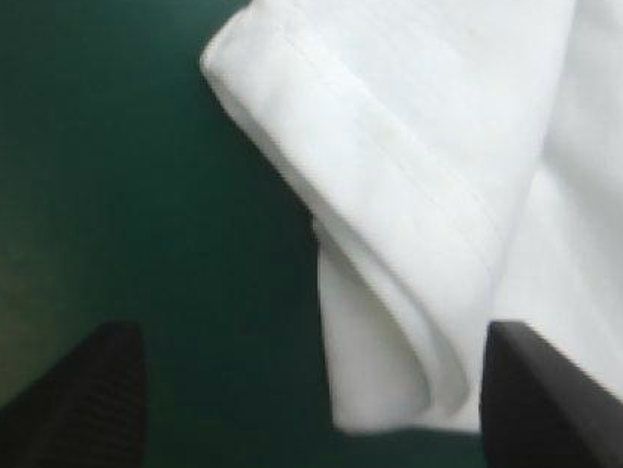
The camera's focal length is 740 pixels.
> Judging from the image, how far is the stitched sleeve hem located at [362, 178] from the spot at [27, 343]?
8.3 centimetres.
> Quick one: depth of the stitched sleeve hem located at [362, 178]?
15.5 centimetres.
> How far back from the lens is the spot at [210, 245]?
16.5 centimetres.
> From where this photo was taken, how far away is the spot at [27, 343]?
16.6 centimetres.
> Tell me the distance from the viewpoint to the spot at [365, 106].
15.6 centimetres.
